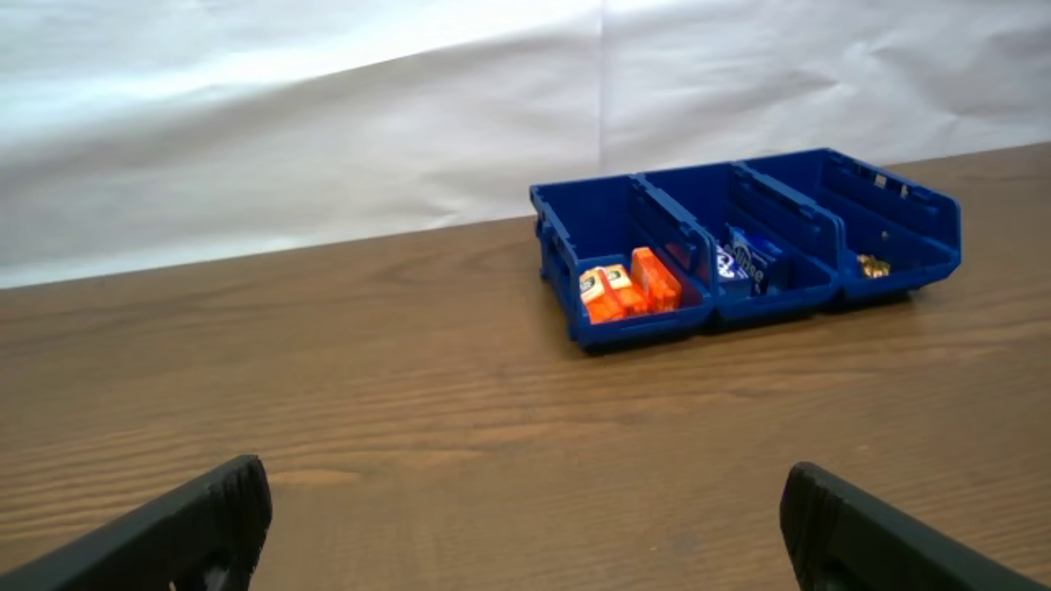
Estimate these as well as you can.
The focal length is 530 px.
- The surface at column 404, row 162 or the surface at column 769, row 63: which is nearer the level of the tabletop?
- the surface at column 404, row 162
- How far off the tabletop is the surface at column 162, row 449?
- 0.0 cm
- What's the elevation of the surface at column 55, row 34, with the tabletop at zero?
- 23.2 cm
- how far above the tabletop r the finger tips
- 17.0 cm
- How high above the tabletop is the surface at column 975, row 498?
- 0.0 cm
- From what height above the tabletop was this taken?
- 25.1 cm
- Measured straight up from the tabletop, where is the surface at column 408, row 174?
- 6.9 cm
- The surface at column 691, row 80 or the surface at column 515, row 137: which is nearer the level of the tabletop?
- the surface at column 515, row 137
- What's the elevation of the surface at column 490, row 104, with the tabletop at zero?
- 13.2 cm
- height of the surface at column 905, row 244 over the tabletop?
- 4.0 cm
